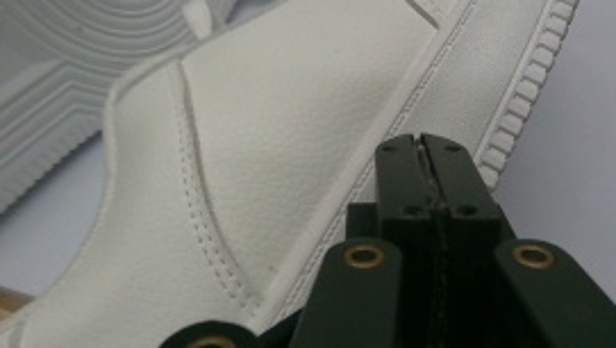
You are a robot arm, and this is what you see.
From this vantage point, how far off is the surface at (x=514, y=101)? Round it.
5 in

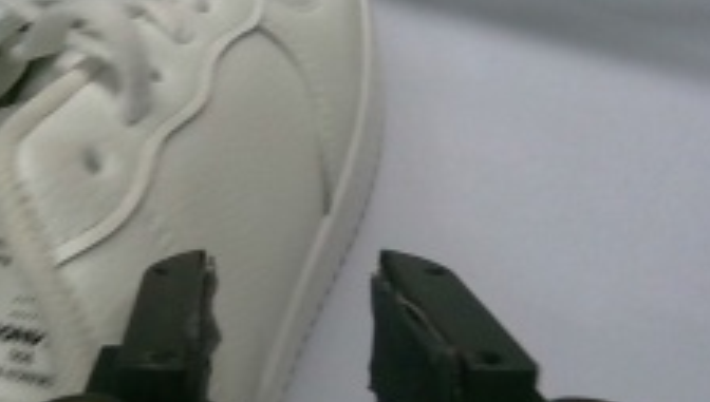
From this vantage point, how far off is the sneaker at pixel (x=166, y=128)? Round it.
5 in

